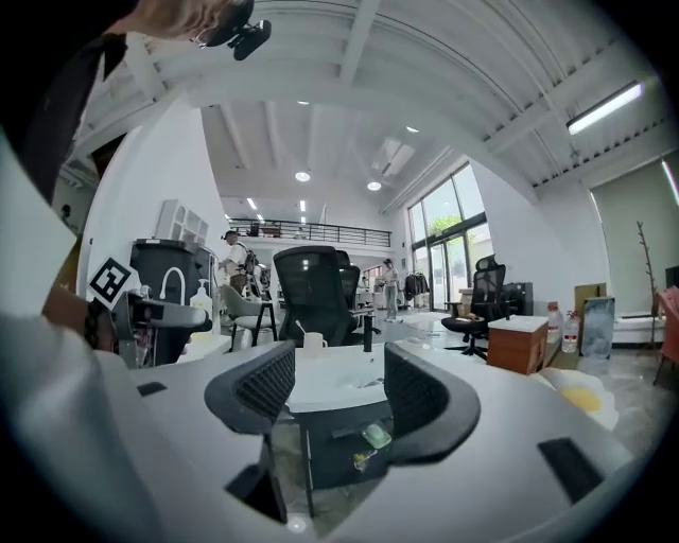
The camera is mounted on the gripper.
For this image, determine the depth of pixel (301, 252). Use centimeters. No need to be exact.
81 cm
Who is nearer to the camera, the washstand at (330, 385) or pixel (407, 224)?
the washstand at (330, 385)
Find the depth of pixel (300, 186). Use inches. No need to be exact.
246 in
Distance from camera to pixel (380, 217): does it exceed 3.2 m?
yep
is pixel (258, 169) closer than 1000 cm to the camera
yep
